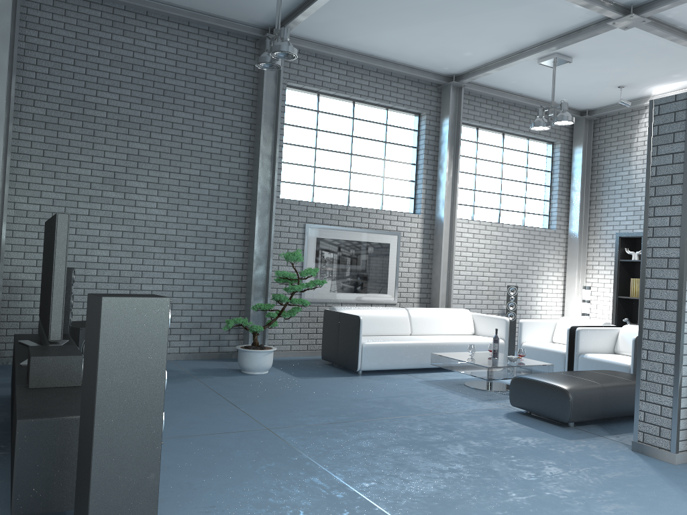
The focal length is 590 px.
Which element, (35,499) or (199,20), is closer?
(35,499)

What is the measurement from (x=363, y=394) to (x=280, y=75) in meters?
3.96

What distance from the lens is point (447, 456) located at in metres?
3.84

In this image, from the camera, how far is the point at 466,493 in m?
3.22

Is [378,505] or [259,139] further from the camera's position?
[259,139]

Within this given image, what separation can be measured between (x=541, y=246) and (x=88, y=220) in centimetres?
687

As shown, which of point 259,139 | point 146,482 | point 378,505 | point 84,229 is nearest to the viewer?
point 146,482

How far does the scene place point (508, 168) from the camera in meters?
9.68

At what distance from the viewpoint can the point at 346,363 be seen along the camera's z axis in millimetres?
6696

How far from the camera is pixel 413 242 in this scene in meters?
8.53

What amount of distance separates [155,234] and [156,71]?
185 cm

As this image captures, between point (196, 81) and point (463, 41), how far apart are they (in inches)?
128

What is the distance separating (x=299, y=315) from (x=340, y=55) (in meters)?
3.37

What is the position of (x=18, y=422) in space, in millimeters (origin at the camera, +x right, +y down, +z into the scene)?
(-1314, 669, 2406)

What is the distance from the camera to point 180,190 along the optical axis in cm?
690

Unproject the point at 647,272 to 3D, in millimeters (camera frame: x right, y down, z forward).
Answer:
(2144, 107, 4202)

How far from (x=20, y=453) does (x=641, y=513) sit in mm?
2978

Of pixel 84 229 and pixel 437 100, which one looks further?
pixel 437 100

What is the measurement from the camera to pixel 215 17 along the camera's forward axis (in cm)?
686

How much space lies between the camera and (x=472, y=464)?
372 cm

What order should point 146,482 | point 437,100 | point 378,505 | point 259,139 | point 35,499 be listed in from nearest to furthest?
point 146,482
point 35,499
point 378,505
point 259,139
point 437,100

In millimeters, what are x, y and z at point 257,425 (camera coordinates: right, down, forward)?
(-628, 1224, 4334)

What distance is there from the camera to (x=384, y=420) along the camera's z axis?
15.4 ft
